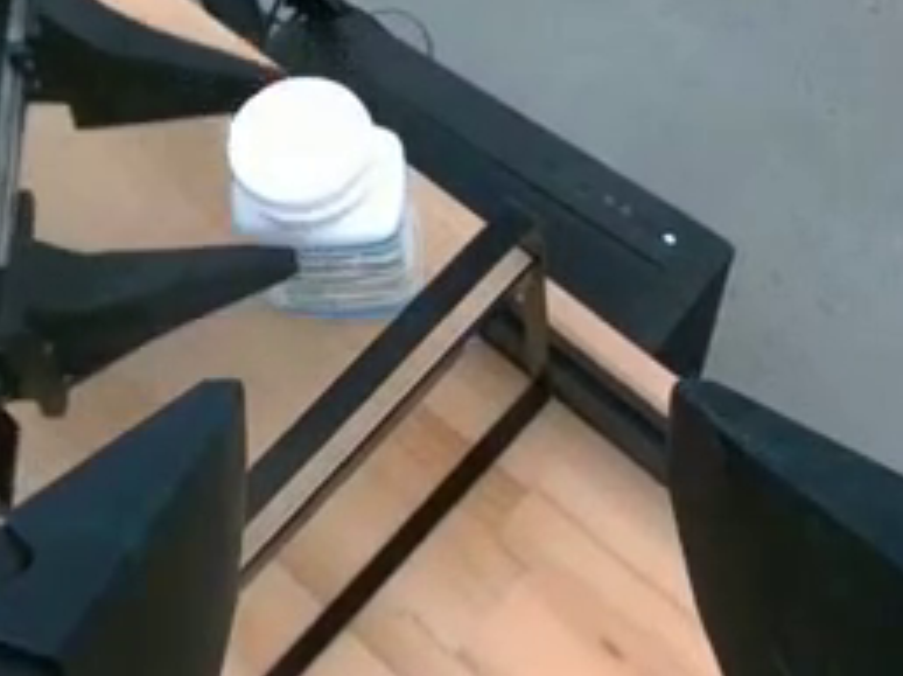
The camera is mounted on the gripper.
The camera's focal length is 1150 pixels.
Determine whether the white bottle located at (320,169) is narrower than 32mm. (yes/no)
No
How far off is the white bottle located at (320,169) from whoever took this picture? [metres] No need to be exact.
I'd estimate 0.30m.
